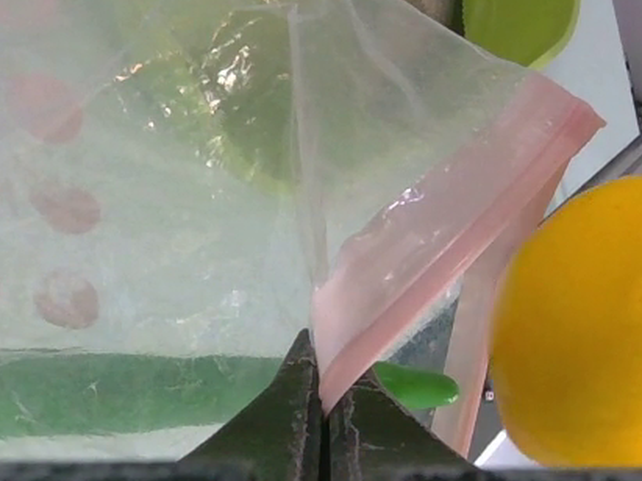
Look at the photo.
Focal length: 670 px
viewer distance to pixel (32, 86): 0.312 metres
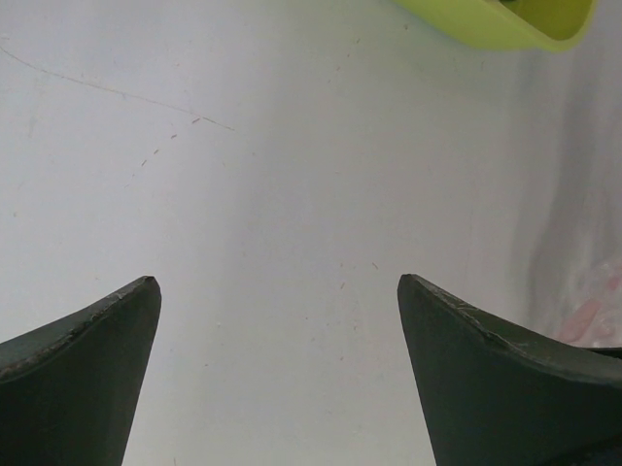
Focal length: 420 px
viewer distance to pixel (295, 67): 0.317 metres
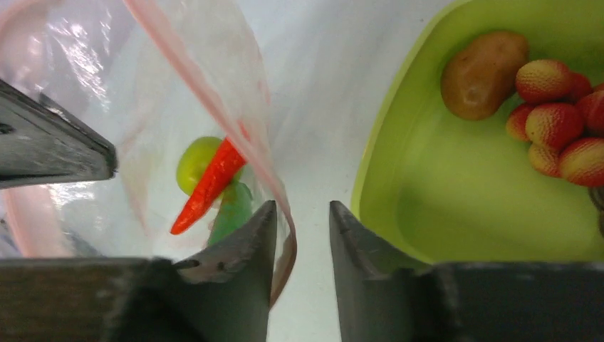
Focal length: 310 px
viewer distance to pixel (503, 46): 0.276 metres
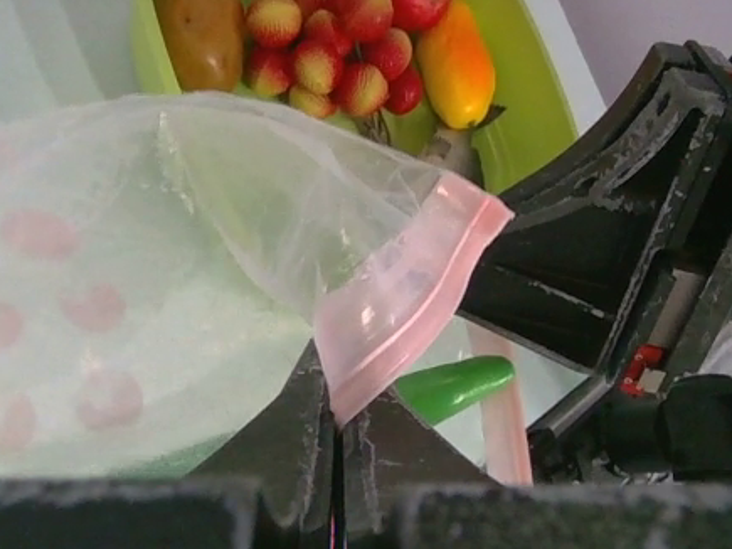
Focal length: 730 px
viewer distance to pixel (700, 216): 0.217 metres
